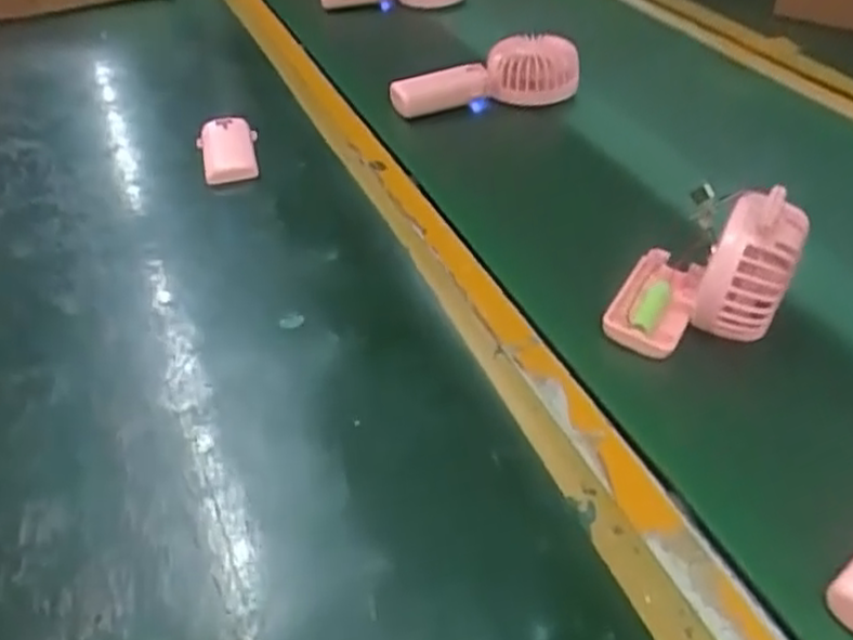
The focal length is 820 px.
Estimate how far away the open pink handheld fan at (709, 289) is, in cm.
49.8
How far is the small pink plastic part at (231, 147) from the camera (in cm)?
68.6
